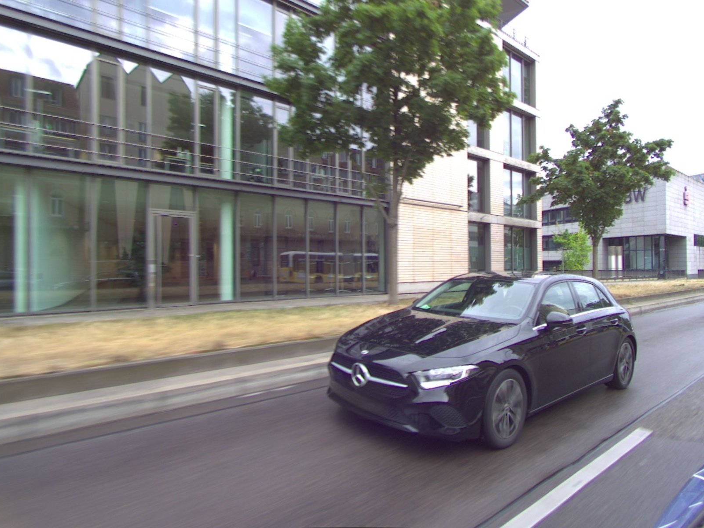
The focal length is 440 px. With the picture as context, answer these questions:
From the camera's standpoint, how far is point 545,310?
4206mm

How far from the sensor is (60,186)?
43.7 feet

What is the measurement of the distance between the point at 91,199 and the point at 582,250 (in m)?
48.5

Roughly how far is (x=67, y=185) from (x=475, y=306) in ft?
43.1

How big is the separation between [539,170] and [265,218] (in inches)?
752

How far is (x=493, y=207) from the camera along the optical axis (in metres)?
25.5

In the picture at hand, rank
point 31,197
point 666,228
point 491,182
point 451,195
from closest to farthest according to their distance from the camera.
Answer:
point 31,197 < point 451,195 < point 491,182 < point 666,228

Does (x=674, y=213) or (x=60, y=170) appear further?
(x=674, y=213)

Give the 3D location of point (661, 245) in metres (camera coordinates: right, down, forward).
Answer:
(36.61, -2.07, 51.23)

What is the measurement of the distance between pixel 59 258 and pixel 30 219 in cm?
124

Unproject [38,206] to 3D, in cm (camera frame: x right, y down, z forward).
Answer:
(-881, -155, 1235)

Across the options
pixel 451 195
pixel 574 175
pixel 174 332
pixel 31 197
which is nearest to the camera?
pixel 174 332

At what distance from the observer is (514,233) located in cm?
3116

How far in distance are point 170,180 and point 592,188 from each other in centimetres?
1860

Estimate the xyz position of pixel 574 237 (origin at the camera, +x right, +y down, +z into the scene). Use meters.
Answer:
(23.90, -2.73, 46.67)

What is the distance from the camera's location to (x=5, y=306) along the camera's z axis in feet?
37.9

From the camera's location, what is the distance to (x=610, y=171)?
20.8 m

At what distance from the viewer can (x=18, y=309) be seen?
1184 centimetres

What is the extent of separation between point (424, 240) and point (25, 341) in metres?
17.6

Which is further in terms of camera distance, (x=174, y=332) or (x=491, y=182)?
(x=491, y=182)

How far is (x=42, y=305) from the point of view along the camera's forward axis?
40.5 ft

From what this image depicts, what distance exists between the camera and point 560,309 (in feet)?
15.6

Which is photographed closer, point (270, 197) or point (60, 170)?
point (60, 170)
